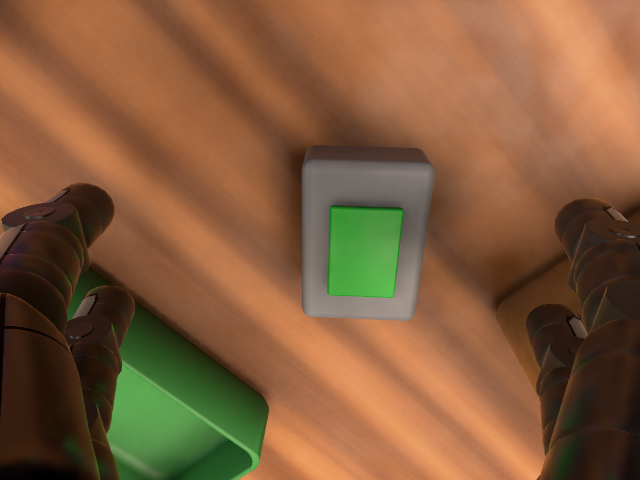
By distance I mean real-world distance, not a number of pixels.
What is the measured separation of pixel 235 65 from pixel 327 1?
0.128 feet

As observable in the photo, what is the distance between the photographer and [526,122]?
0.158 meters

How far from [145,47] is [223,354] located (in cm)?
14.3

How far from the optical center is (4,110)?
16.5 centimetres

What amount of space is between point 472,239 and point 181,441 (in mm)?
192

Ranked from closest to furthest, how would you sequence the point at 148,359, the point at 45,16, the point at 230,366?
1. the point at 45,16
2. the point at 148,359
3. the point at 230,366

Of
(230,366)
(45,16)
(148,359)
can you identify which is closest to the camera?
(45,16)

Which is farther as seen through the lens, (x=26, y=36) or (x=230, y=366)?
(x=230, y=366)

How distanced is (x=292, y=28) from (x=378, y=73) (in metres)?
0.034

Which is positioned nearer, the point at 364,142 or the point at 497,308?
the point at 364,142

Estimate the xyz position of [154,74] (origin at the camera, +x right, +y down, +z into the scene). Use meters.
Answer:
(-0.061, -0.061, 0.157)

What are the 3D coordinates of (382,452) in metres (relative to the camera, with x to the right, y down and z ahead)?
(0.036, 0.121, 0.242)

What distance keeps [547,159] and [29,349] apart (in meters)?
0.172

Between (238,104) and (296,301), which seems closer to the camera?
(238,104)

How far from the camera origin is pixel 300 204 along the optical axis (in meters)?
0.177

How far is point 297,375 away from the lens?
0.219 m

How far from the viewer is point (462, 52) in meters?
0.148

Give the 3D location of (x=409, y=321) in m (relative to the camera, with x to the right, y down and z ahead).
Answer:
(0.042, 0.039, 0.200)

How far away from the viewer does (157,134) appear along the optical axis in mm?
167

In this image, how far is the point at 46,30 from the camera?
15.2 centimetres

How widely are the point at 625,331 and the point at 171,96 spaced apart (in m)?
0.156

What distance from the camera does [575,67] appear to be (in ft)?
0.488

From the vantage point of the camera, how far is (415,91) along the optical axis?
0.155 meters
